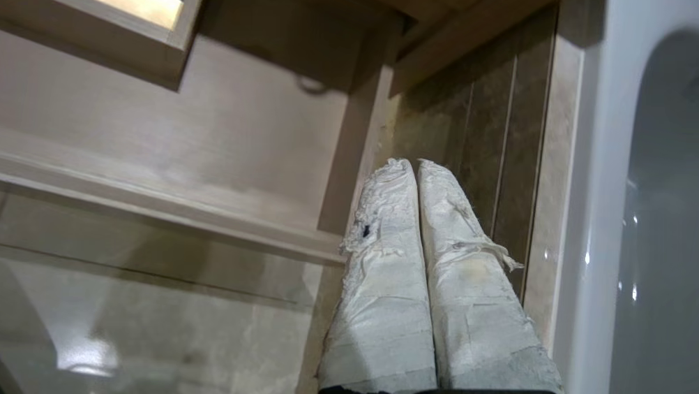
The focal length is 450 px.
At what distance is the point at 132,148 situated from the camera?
61.0cm

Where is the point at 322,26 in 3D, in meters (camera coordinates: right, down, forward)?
(-0.043, -0.278, 0.743)

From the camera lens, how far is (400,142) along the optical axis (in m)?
0.80

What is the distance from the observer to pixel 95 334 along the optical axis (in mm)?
779

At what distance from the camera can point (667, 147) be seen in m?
0.92

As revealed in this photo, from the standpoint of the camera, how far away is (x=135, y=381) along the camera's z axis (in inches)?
31.17

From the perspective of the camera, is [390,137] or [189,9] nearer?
[189,9]

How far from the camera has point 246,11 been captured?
2.283 ft

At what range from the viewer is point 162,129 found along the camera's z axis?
628 mm

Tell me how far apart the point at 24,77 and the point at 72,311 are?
0.40 m

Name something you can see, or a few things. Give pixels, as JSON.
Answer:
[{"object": "white bathtub", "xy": [695, 228]}]

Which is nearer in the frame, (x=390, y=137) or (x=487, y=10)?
(x=487, y=10)

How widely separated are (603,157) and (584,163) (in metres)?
0.02

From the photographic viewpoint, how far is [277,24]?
0.71 meters

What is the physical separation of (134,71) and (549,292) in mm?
587

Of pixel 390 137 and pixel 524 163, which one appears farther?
pixel 390 137

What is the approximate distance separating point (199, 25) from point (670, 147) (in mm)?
948

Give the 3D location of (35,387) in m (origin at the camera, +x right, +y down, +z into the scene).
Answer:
(-0.499, 0.304, 0.739)
